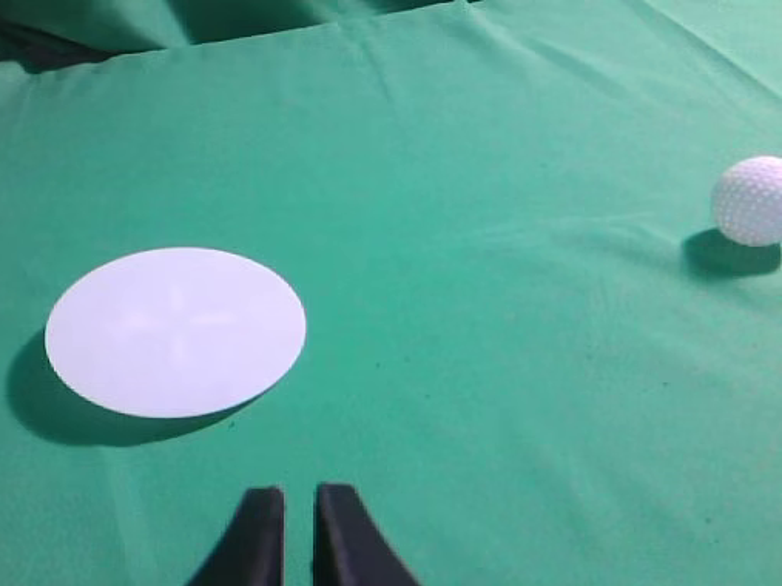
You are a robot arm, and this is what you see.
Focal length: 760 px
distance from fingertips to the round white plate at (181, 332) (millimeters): 233
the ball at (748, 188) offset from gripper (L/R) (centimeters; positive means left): -19.5
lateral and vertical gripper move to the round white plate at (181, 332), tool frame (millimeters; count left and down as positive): 53, 46
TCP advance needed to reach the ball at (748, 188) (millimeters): 233
